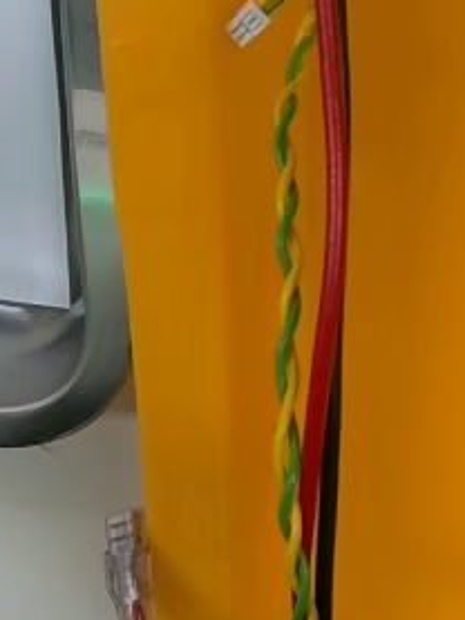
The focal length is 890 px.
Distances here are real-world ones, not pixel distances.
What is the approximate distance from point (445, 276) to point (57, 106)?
95 millimetres

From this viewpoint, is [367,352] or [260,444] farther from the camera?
[367,352]

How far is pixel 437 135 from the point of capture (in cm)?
18.3

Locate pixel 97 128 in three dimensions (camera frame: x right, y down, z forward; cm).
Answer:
(-2.6, -3.6, 17.5)

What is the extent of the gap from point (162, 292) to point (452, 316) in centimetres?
8.7

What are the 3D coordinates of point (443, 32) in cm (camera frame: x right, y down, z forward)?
(4.3, -5.6, 17.4)

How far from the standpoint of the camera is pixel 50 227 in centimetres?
21.2

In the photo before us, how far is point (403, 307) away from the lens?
20.3cm

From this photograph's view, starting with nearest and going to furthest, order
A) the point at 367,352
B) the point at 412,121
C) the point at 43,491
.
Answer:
1. the point at 412,121
2. the point at 367,352
3. the point at 43,491

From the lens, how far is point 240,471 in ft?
0.511

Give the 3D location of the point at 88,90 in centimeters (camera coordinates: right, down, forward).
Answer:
(-2.8, -4.3, 17.5)

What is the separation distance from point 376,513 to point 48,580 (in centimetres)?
10.6

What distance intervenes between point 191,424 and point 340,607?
121 millimetres

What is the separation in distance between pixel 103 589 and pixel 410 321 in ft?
0.430

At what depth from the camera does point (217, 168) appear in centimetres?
12.9

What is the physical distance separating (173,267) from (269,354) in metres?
0.029

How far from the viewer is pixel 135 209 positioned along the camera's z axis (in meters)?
0.134

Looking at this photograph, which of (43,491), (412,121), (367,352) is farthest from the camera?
(43,491)

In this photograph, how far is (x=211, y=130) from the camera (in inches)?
4.98

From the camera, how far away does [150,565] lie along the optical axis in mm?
166

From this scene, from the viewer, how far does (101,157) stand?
177 millimetres

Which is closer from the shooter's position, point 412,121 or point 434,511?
point 412,121

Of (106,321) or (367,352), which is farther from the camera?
(367,352)
